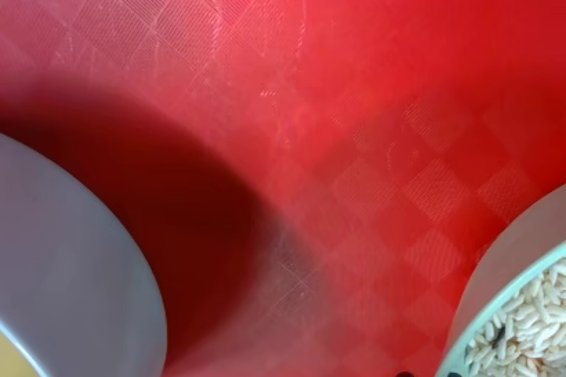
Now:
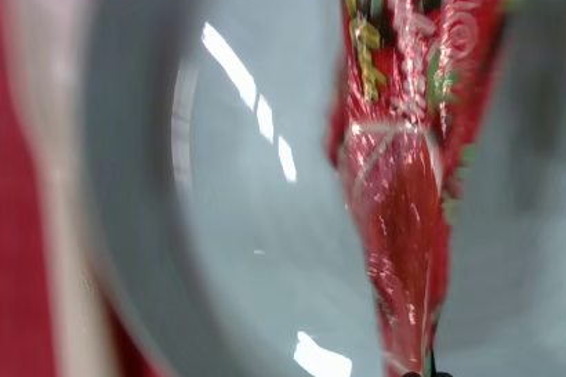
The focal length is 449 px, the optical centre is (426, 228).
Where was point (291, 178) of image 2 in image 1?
out of view
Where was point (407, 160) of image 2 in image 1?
out of view
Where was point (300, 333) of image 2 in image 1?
out of view
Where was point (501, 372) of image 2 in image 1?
out of view
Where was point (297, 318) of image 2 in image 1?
out of view
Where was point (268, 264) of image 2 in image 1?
out of view
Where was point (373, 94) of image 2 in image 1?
out of view
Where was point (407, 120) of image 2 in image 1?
out of view
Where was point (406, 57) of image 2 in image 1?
out of view
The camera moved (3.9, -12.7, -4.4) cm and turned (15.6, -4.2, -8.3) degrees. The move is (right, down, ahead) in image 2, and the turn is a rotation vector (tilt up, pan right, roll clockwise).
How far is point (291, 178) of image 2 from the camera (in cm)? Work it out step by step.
In image 1: out of view, so can't triangulate
Estimated depth ≈ 12.5 cm
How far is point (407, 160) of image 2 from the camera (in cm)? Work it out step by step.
In image 1: out of view, so can't triangulate
Estimated depth ≈ 10.2 cm
